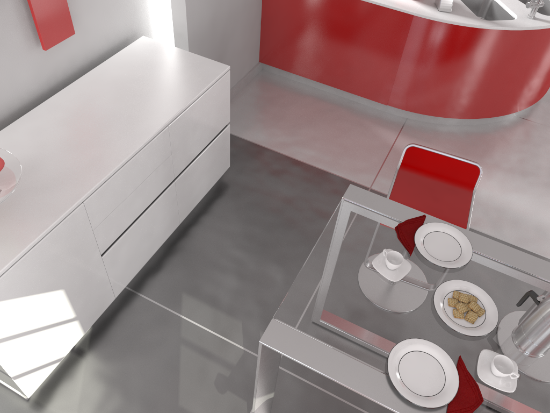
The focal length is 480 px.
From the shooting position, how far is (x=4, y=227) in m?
1.84

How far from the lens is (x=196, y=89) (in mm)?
2544

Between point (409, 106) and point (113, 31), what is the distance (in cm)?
232

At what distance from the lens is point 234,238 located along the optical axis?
118 inches

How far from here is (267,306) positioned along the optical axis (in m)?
2.69

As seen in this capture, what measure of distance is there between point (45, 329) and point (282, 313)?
3.89 feet

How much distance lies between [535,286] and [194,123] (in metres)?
1.80

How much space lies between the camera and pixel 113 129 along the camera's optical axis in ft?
7.47

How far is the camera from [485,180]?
11.6 feet

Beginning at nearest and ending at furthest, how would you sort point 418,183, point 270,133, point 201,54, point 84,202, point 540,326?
1. point 540,326
2. point 84,202
3. point 418,183
4. point 201,54
5. point 270,133

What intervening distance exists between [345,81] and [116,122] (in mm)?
2229

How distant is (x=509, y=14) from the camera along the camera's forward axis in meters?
3.50

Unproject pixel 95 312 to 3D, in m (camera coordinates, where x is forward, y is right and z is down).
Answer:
(2.42, -0.91, 0.54)

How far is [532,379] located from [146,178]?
1.82 metres

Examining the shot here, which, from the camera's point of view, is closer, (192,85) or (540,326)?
(540,326)

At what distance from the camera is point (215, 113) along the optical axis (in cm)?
278

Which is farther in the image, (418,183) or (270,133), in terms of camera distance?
(270,133)

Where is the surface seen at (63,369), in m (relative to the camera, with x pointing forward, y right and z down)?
(2.37, -1.05, 0.81)

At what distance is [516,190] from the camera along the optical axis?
3.48 metres

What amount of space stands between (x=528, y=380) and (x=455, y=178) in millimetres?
1158

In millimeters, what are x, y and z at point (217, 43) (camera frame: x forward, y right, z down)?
(3449, -418, -1176)

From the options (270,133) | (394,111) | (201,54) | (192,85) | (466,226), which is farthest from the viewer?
(394,111)

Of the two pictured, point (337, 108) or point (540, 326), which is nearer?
point (540, 326)
